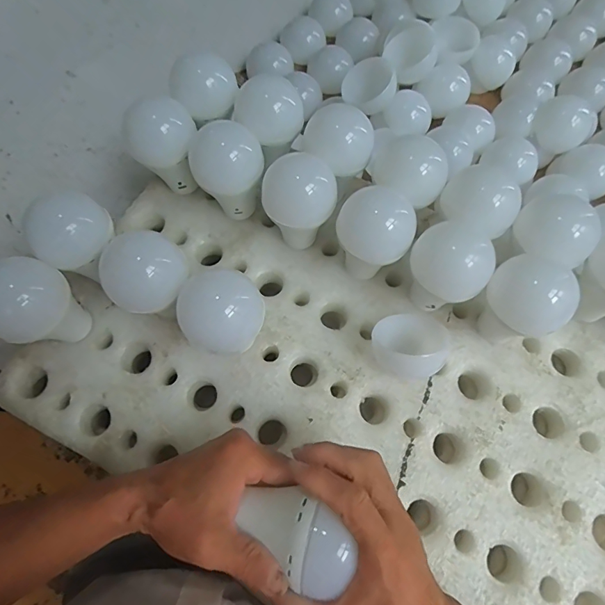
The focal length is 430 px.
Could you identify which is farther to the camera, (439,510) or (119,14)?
(119,14)

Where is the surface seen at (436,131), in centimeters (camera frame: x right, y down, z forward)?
(16.1, -20.6, 51.3)

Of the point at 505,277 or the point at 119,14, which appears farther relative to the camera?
the point at 119,14

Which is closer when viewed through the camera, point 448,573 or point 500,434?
point 448,573

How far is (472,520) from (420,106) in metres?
0.466

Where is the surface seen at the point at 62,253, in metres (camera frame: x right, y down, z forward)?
(-0.193, -0.039, 0.344)

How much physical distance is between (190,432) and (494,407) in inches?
10.48

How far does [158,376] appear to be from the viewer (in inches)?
14.99

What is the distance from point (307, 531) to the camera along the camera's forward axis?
0.256 meters

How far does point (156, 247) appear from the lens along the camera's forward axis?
33.9cm

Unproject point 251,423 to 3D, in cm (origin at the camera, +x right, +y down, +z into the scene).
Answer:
(-4.4, 10.5, 37.0)

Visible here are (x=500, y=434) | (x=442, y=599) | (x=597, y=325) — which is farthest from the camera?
(x=597, y=325)

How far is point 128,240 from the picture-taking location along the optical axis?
0.327m

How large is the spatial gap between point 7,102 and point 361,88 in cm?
47.1

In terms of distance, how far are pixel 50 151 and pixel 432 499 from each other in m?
0.598

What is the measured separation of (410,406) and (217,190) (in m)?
0.257

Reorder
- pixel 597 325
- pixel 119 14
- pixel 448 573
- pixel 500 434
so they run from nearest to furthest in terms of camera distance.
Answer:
pixel 448 573
pixel 500 434
pixel 597 325
pixel 119 14

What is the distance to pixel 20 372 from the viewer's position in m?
0.383

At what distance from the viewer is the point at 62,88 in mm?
589

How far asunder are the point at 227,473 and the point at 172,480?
3.4 centimetres

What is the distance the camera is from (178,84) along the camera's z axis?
397mm

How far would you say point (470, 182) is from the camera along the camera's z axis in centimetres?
36.6

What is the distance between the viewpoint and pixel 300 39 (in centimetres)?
59.7
